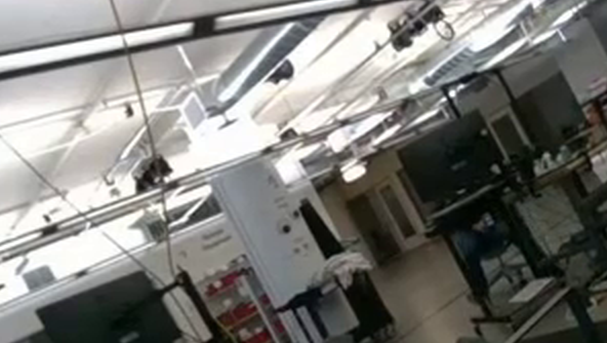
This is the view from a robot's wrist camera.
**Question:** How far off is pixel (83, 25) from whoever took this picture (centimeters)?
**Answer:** About 377.1 cm.

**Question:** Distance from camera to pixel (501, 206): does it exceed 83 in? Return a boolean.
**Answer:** True

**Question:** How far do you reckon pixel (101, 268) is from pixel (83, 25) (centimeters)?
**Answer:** About 185.1 cm.

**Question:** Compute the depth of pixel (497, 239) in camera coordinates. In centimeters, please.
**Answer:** About 393.8 cm.

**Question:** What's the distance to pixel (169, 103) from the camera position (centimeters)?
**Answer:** About 481.2 cm.

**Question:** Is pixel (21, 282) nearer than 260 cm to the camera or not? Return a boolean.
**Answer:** False

